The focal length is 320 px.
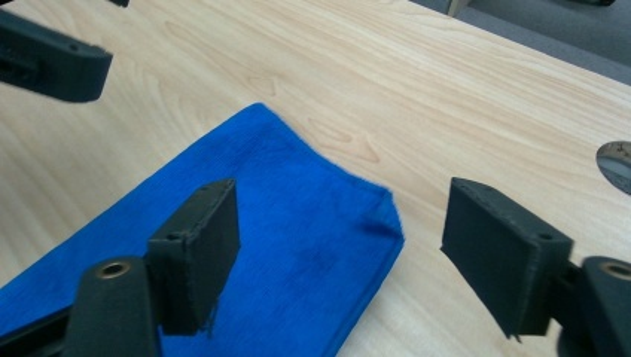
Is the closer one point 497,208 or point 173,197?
point 497,208

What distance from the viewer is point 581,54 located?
1.187 metres

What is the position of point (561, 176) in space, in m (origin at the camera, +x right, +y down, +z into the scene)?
(0.161, -0.001, 0.209)

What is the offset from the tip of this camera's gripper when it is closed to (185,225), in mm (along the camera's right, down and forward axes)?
(-38, 4, -39)

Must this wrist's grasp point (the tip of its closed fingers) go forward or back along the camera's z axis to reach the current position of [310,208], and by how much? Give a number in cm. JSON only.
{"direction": "forward", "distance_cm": 8.3}

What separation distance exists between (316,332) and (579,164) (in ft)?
0.666

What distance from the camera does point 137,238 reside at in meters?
0.188

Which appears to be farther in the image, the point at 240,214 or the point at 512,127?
the point at 512,127

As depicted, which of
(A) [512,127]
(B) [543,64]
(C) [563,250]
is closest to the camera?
(C) [563,250]

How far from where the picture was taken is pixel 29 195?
209 millimetres

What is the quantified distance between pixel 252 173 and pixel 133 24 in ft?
0.740

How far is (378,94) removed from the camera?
253mm

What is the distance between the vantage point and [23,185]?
0.213 metres

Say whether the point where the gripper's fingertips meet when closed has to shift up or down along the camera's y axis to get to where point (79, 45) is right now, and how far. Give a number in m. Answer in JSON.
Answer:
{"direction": "up", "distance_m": 0.054}

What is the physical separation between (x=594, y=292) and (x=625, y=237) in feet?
0.609

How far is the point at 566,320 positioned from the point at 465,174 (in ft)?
0.523

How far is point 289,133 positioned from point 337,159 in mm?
37

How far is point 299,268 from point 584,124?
23.0cm

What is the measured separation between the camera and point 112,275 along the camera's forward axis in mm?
64

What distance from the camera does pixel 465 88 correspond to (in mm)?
256

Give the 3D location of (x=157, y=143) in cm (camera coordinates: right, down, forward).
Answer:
(-11.3, -2.5, 23.0)

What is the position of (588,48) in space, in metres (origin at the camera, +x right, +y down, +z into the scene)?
(1.024, -0.486, 1.202)

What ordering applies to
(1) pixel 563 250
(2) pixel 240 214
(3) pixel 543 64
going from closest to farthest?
1. (1) pixel 563 250
2. (2) pixel 240 214
3. (3) pixel 543 64

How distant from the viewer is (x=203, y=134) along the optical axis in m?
0.234

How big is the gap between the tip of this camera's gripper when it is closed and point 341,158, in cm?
11.0

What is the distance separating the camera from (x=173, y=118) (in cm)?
24.4

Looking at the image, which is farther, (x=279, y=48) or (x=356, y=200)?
(x=279, y=48)
